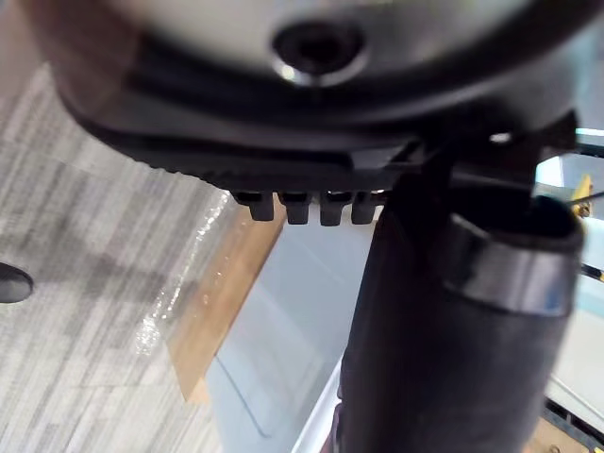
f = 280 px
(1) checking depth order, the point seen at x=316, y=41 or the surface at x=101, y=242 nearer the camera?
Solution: point seen at x=316, y=41
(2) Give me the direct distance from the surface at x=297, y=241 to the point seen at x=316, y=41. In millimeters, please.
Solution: 550
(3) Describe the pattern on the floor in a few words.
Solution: Grey, streaky wood-grain look
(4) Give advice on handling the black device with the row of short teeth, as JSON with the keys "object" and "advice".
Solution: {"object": "black device with short teeth", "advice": "Keep fingers clear of the teeth and hold it by its solid body."}
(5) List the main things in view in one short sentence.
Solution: A black gripper-like device with short teeth, a pale flat surface with a brown edge, and a grey floor are in view.
